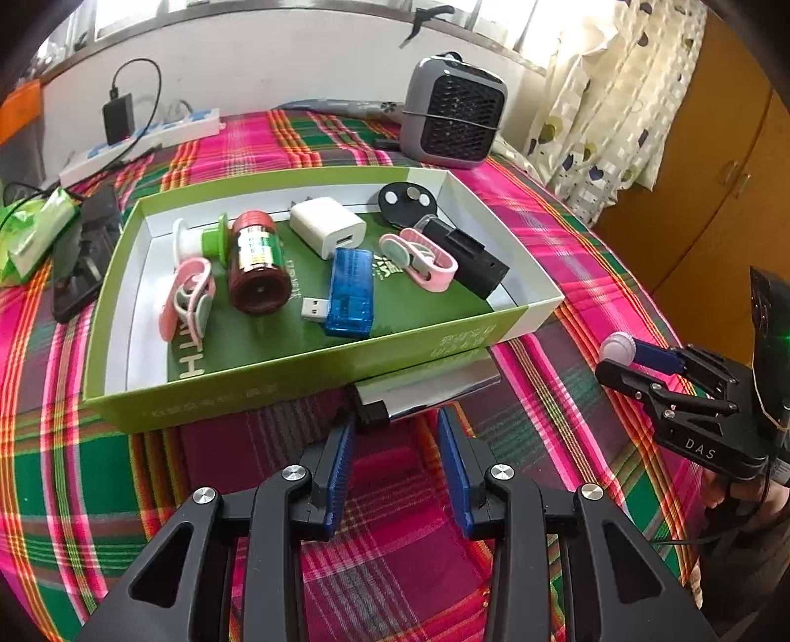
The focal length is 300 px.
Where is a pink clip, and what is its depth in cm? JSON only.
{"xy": [432, 268], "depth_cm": 17.0}
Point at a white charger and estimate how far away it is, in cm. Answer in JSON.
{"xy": [322, 221], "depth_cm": 16.8}
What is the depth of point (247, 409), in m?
0.116
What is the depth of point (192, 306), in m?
0.118
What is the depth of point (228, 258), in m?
0.138
